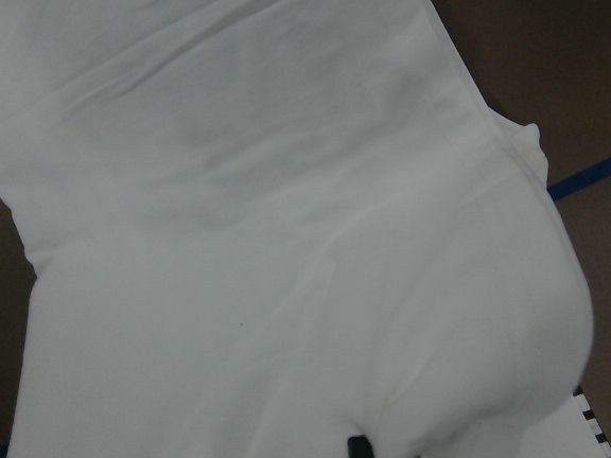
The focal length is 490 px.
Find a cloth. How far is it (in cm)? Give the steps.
Pixel: (295, 245)
Endpoints: (7, 203), (552, 203)
Span in pixels = 552 − 7 = 545 px
Actual span ≈ 38.3 cm
Distance = focal length × actual span / span in pixels = 490 × 38.3 / 545 = 34.4 cm
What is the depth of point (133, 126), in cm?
33.4
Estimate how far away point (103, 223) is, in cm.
35.4
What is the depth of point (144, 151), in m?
0.336
